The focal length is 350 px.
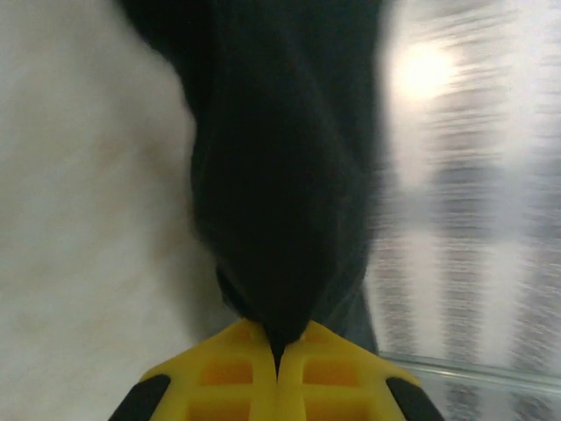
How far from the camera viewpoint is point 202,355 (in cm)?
7.2

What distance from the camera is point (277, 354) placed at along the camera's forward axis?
2.85 inches

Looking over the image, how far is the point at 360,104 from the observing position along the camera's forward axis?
233 millimetres

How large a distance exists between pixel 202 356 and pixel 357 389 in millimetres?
32

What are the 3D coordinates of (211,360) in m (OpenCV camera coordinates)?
(-0.013, 0.030, 0.071)

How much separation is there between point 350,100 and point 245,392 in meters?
0.197

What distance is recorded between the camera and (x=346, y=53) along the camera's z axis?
201mm

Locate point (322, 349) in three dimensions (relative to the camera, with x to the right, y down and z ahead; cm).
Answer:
(1.0, 2.9, 7.4)

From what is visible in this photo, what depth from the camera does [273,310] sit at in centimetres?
8.1

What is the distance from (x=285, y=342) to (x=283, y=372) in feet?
0.036

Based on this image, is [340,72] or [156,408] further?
[340,72]

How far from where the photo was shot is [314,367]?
7.1 cm

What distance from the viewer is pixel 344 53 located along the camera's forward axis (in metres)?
0.199

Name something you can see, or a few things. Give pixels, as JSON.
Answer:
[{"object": "dark cloth", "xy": [289, 175]}]

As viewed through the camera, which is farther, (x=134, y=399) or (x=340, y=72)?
(x=340, y=72)

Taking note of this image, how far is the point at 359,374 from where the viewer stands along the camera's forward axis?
0.217ft
